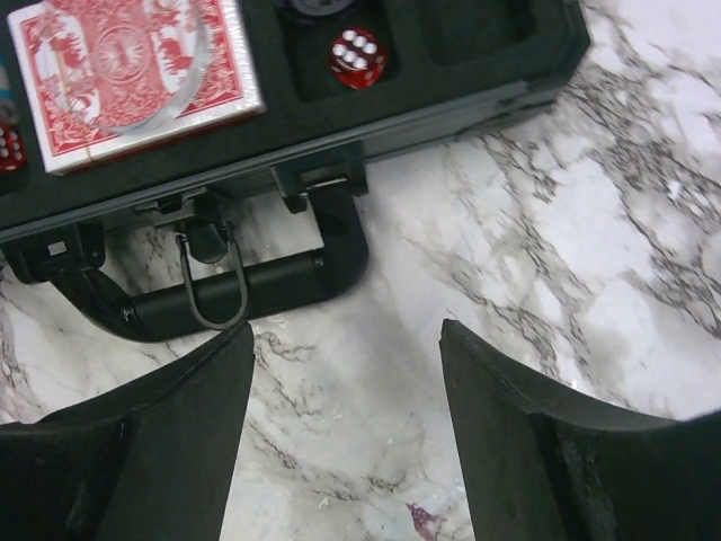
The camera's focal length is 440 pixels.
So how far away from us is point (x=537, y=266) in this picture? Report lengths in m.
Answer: 0.209 metres
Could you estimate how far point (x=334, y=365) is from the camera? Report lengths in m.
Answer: 0.219 metres
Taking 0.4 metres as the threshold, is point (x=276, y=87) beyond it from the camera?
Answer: No
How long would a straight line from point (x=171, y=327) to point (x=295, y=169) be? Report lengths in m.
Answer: 0.100 metres
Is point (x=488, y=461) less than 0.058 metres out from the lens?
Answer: No
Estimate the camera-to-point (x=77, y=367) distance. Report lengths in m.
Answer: 0.234 metres
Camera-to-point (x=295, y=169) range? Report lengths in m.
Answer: 0.170 metres
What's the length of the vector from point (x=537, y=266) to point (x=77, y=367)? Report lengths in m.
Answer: 0.244 metres
